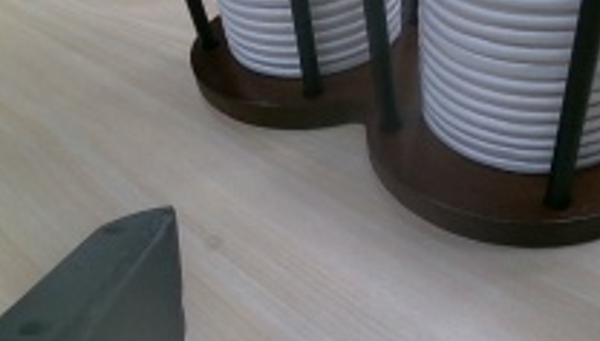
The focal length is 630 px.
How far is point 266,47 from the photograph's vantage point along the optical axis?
0.803ft

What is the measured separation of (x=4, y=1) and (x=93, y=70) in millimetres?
119

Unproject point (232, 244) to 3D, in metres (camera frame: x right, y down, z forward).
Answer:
(-0.021, 0.024, 0.204)

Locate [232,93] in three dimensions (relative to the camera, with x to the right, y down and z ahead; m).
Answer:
(-0.026, -0.030, 0.250)

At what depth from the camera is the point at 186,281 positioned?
196mm

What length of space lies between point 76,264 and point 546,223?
13.5 cm

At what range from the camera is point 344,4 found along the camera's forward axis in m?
0.231

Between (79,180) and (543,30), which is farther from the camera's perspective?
(79,180)

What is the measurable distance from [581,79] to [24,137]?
0.723ft

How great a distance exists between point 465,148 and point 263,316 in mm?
81

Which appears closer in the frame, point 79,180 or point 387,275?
point 387,275

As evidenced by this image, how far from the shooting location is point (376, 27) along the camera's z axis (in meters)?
0.190

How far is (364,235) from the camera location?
0.197 metres

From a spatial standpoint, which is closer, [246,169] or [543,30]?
[543,30]

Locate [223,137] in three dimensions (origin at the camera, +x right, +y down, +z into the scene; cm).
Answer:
(-2.9, -1.3, 24.9)

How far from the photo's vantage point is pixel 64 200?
236 millimetres

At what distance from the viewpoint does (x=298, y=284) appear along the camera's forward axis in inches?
7.35

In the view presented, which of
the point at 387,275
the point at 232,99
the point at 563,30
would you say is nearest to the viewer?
the point at 563,30

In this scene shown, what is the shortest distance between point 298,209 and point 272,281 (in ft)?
0.101

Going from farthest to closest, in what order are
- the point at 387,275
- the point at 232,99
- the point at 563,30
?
the point at 232,99 > the point at 387,275 > the point at 563,30

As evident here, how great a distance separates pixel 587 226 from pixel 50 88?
0.238 meters

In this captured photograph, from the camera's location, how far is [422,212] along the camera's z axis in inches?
7.64

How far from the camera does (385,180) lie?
8.12 inches
